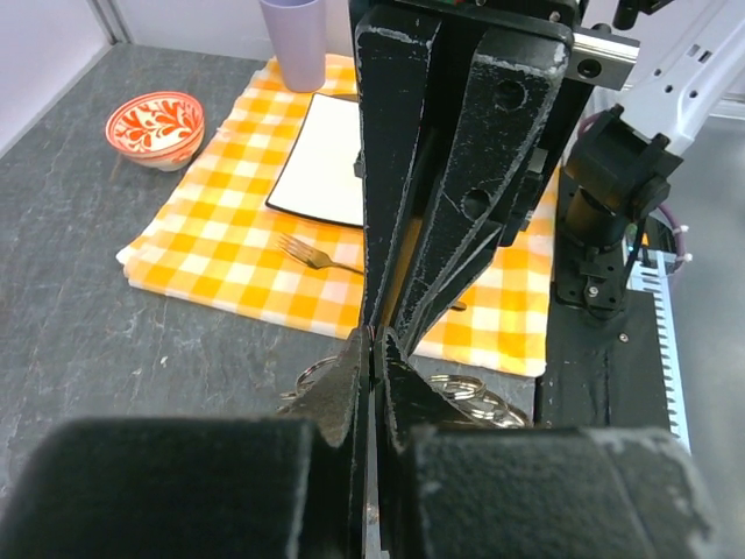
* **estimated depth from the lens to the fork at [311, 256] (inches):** 20
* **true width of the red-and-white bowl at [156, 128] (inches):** 5
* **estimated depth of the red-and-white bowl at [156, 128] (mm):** 584
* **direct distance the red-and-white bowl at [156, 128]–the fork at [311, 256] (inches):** 11
